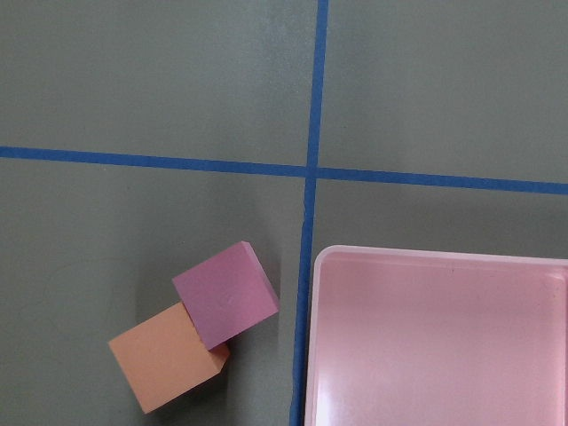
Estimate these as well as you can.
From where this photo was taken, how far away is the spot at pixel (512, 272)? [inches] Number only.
14.7

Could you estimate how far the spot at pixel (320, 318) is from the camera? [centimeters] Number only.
36.9

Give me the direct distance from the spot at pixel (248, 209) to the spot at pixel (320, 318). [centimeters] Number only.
11.8

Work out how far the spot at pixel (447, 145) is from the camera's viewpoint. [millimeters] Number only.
382

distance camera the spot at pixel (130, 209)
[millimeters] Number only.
376

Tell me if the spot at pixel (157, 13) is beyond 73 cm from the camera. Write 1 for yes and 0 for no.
0

